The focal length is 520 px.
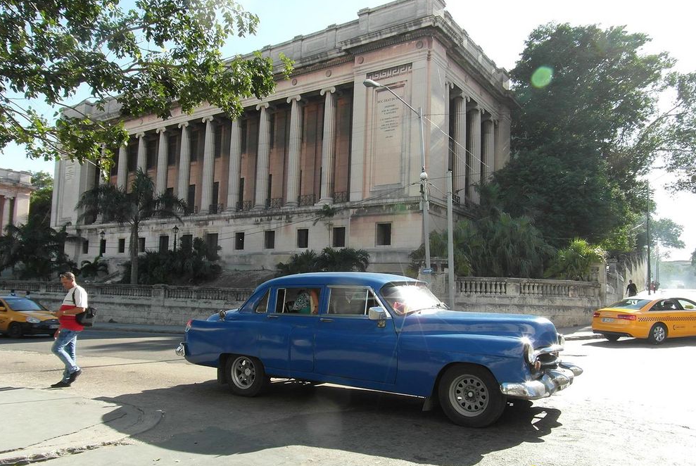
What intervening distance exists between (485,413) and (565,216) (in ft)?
95.4

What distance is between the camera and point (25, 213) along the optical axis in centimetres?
6998

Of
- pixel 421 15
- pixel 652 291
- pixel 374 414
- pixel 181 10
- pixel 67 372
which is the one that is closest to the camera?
pixel 374 414

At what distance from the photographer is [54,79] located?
9.38 metres

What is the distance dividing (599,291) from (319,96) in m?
24.7

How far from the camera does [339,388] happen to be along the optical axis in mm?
8638

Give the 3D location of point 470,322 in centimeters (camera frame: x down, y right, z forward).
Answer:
(107, 147, 631)

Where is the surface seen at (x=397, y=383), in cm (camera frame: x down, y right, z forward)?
(183, 60, 640)

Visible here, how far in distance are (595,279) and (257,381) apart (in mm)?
19875

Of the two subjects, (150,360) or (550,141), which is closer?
(150,360)

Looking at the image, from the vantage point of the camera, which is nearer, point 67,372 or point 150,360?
point 67,372

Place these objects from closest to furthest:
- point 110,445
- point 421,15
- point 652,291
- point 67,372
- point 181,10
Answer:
point 110,445 → point 67,372 → point 181,10 → point 421,15 → point 652,291

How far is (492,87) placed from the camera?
134 feet

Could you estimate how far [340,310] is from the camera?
7120 millimetres

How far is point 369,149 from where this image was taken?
34.1 metres

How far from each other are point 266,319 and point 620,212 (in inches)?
1239

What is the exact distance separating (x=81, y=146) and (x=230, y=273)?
28686 mm

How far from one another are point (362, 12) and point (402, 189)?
12.7 m

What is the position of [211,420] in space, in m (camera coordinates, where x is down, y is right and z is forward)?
(2.31, -1.69, 6.47)

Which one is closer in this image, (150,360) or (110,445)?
(110,445)

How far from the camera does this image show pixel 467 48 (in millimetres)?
36881

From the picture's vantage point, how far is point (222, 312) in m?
8.13

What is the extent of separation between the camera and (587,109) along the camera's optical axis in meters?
37.2
